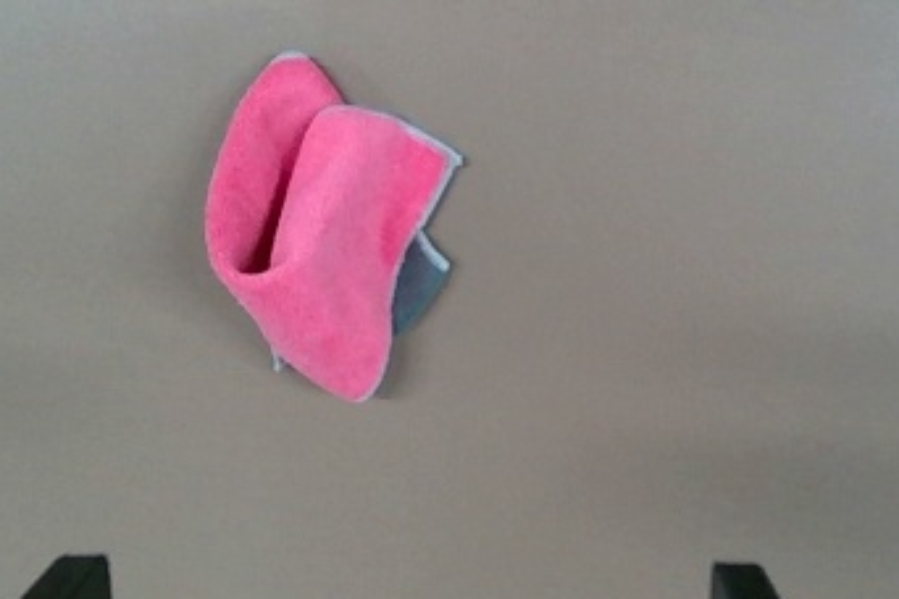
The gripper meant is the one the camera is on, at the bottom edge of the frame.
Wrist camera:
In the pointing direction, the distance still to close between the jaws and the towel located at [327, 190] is 36.5 centimeters.
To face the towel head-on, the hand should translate 6.8 centimeters to the left and 3.0 centimeters up.
